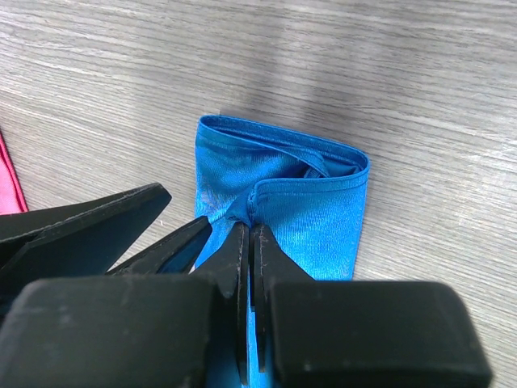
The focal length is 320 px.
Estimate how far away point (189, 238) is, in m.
0.136
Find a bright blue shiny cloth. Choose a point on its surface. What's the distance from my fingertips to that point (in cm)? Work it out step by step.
Where the fingertips would meet: at (253, 232), depth ≈ 14.9 cm
Bright blue shiny cloth: at (292, 181), depth ≈ 13.5 cm
Forward = object depth − fingertip depth = 13.5 − 14.9 = -1.4 cm
Right of the fingertips ≈ 1.7 cm
Down from the fingertips ≈ -2.3 cm
Distance = √(forward² + right² + down²) = √((-1.4)² + 1.7² + (-2.3)²) = 3.2 cm
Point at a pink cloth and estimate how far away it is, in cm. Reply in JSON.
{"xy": [11, 196], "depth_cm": 26.3}
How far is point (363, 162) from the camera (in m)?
0.142
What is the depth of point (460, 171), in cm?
13.8
